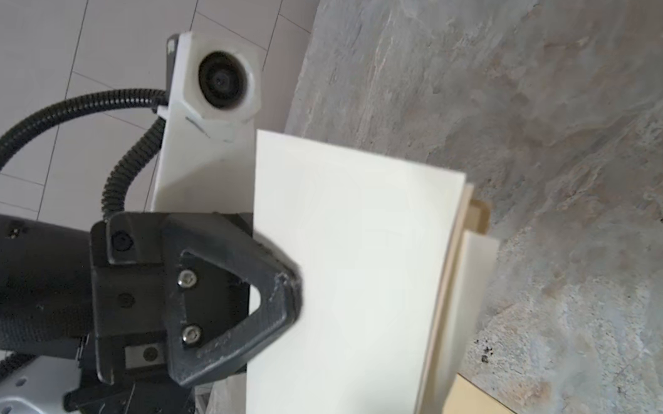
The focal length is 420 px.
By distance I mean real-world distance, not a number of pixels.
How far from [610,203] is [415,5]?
328mm

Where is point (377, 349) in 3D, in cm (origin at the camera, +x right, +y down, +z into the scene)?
(1.1, 3.2, 9.6)

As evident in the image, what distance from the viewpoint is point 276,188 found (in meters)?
0.143

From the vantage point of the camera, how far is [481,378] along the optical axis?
0.277m

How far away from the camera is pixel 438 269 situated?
81 mm

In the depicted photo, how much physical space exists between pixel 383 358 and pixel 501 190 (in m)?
0.250

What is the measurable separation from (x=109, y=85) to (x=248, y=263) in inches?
25.74

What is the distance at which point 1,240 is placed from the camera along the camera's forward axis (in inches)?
8.95

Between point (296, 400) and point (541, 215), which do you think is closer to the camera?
point (296, 400)

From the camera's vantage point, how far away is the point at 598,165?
0.831 ft

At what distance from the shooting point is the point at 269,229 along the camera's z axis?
148mm

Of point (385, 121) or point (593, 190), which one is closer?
point (593, 190)

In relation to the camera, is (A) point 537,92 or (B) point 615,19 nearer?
(B) point 615,19

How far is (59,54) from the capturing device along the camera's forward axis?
66.9cm

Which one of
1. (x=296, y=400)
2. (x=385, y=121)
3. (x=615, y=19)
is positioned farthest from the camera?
(x=385, y=121)

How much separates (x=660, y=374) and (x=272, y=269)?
20.1 cm

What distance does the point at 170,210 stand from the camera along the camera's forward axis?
0.205 metres

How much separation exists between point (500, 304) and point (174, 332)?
21.4 centimetres

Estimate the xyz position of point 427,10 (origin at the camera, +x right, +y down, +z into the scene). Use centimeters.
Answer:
(10.3, -18.8, 46.9)

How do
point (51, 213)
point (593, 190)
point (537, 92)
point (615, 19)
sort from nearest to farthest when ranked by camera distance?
point (593, 190) → point (615, 19) → point (537, 92) → point (51, 213)

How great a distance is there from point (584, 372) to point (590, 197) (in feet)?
0.325

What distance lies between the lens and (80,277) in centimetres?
23.8

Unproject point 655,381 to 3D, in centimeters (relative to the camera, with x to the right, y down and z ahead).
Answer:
(16.5, 8.3, 19.1)
